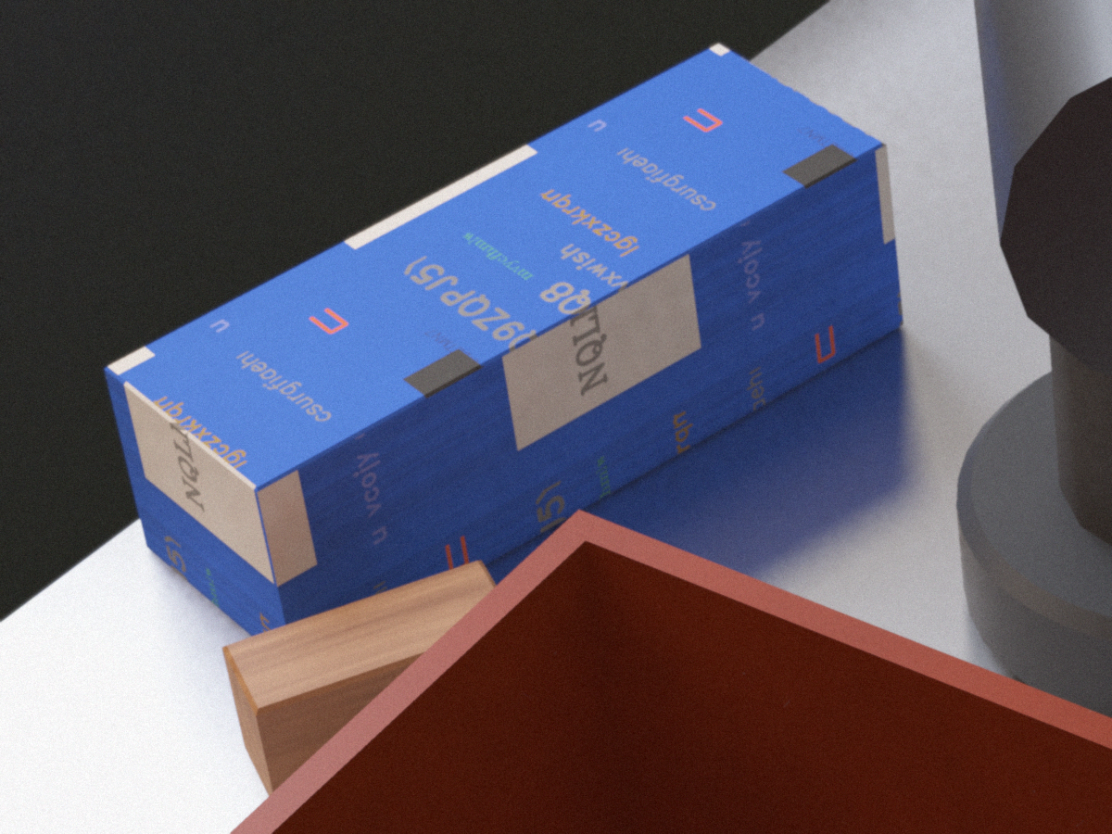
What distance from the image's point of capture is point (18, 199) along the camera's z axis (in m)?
1.377

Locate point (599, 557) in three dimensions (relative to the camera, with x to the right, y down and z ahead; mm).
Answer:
(10, 31, 960)

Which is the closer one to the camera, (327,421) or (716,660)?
(716,660)

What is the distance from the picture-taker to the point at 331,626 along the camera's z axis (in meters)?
1.080

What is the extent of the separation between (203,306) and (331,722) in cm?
41.4

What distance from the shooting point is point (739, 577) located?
3.094 feet

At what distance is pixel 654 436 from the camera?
1166 mm

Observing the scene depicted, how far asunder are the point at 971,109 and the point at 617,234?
7.05 inches

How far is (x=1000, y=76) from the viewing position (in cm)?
100.2

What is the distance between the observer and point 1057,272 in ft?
3.232

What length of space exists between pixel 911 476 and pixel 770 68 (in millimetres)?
207

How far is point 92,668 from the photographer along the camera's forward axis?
1.136 meters

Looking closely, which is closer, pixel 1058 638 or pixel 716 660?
pixel 716 660

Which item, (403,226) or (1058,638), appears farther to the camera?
(403,226)

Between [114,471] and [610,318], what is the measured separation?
0.363 meters

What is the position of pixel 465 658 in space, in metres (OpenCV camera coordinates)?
(-0.020, 0.052, 0.936)

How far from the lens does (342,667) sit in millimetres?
1067
